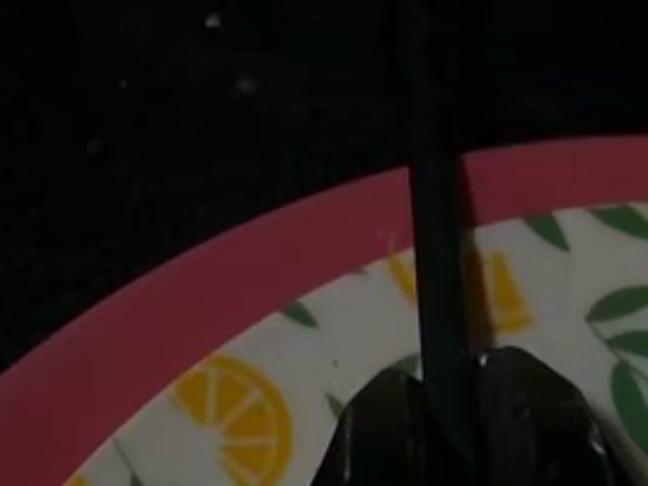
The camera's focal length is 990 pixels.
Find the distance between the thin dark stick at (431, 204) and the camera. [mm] ~126 mm
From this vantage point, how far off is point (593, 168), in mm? ~130 mm
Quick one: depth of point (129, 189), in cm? ~15.7 cm
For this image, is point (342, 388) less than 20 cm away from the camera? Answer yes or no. yes
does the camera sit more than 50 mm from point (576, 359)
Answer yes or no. yes
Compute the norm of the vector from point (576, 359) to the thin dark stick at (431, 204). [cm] ~2.9 cm
